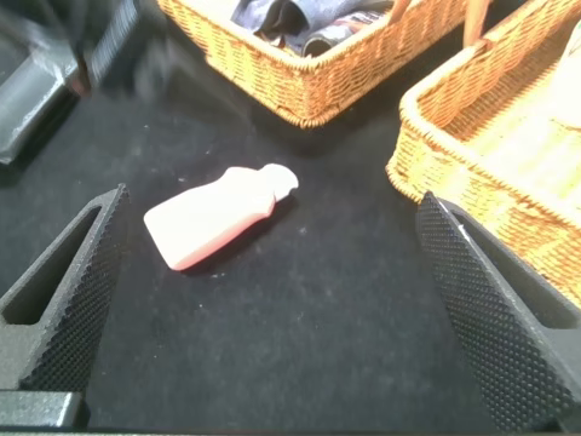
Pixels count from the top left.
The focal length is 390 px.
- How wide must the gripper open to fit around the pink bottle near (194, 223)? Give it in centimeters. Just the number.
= 4.6
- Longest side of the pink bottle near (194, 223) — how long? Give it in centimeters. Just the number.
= 11.7
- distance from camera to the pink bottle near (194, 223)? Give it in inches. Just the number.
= 11.1
